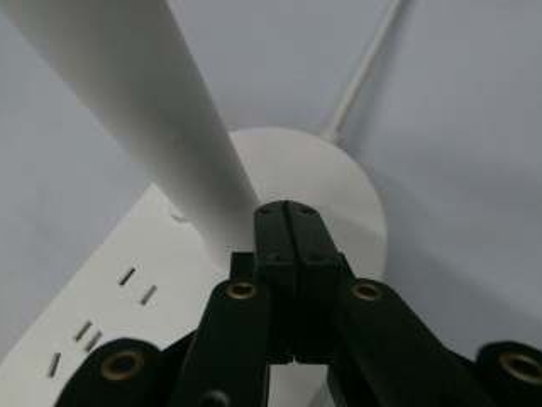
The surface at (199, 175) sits 7.7 centimetres from the camera.
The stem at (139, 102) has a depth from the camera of 6.1 centimetres.
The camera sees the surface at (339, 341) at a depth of 6.9 centimetres.
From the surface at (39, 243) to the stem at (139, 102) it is 16.9 centimetres.
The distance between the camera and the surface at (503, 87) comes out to 17.3 centimetres.
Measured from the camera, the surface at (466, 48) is 18.8 centimetres away.
